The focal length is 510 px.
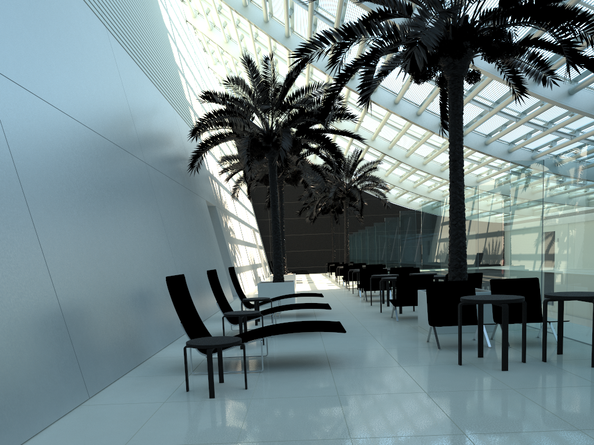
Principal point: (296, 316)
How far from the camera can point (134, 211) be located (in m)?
8.09

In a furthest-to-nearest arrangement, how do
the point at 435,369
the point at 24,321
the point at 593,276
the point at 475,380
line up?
the point at 593,276
the point at 435,369
the point at 475,380
the point at 24,321

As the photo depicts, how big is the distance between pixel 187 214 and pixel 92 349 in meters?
7.61

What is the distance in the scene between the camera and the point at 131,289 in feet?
23.0

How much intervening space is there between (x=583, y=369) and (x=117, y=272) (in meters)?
5.67

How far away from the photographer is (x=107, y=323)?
19.4ft

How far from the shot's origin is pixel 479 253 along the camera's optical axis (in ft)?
35.0

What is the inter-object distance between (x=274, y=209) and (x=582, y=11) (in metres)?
8.12

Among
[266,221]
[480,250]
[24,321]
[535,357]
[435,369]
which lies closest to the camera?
[24,321]

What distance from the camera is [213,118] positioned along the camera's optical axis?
13546 millimetres

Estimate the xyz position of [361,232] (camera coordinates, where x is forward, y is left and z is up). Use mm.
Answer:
(27511, -3518, 4568)

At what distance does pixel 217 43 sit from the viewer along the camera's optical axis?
81.5 ft

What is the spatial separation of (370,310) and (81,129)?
7312 mm

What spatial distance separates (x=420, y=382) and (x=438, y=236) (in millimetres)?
9167

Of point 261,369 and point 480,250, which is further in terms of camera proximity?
point 480,250

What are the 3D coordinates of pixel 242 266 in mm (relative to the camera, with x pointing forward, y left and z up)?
(21136, 2267, 2079)

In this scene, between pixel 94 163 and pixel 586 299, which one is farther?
pixel 94 163

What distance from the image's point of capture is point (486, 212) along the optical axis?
10.1 metres

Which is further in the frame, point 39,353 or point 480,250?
point 480,250

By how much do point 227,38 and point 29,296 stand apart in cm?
2410

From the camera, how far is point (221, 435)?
3814 mm

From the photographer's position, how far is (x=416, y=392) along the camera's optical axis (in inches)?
188

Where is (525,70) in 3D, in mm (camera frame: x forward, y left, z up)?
(9228, -4165, 4496)
